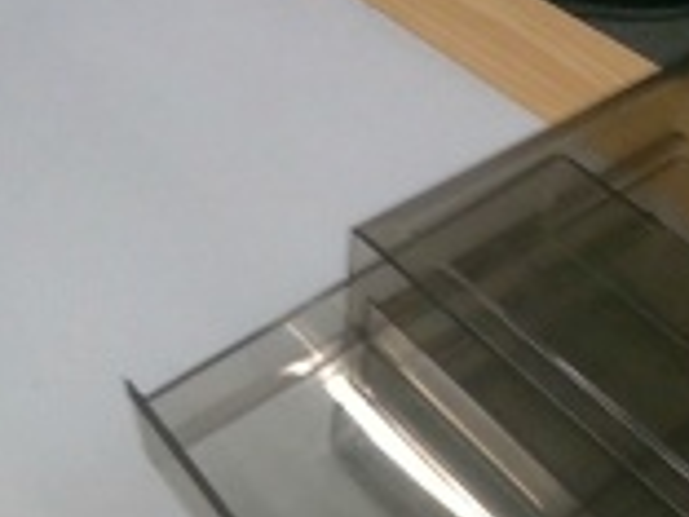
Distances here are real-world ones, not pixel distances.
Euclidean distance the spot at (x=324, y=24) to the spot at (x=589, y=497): 0.327 meters
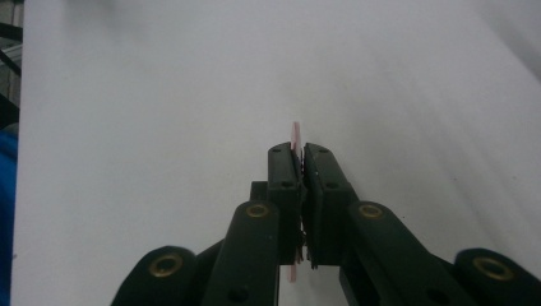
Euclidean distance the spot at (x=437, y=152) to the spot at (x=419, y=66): 0.052 meters
